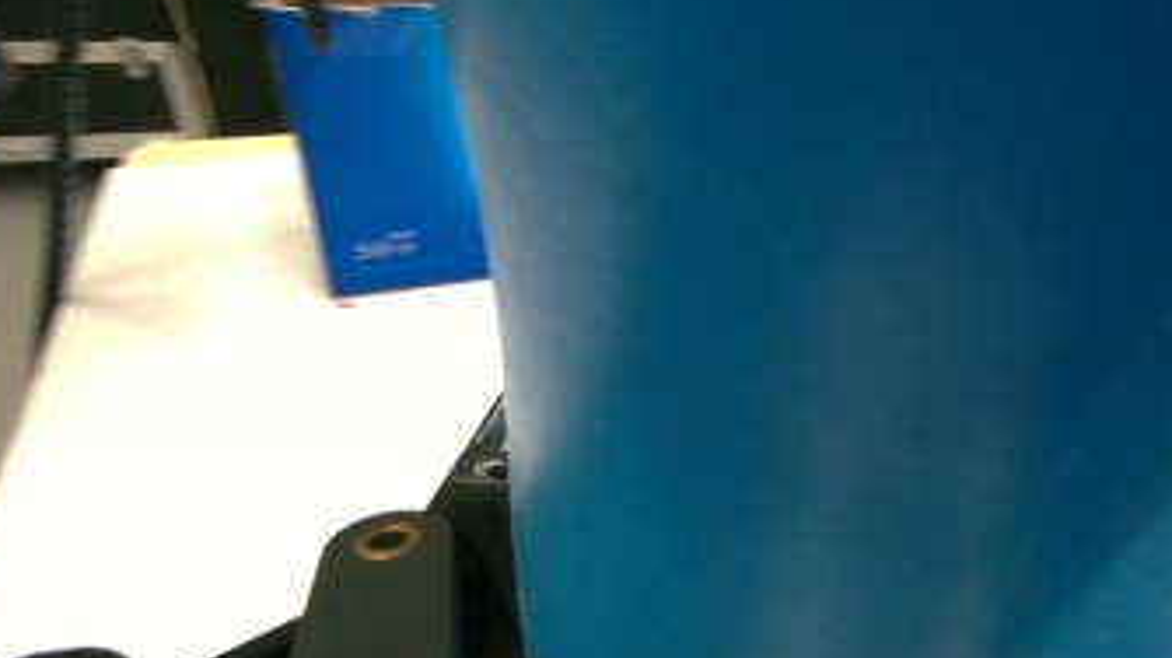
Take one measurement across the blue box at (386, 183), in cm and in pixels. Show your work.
Real span ≈ 15.4 cm
Edges: (347, 8), (409, 284)
Span in the image = √((409 − 347)² + (284 − 8)²) = 283 px
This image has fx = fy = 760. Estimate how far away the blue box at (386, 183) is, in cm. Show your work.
Depth = focal length × real span ÷ span in the image = 760 × 15.4 ÷ 283 = 41.4 cm
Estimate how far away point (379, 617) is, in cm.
6.7
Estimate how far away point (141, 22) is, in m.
1.530
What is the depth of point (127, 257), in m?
0.466
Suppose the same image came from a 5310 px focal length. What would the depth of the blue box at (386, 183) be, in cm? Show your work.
Depth = focal length × real span ÷ span in the image = 5310 × 15.4 ÷ 283 = 289.0 cm
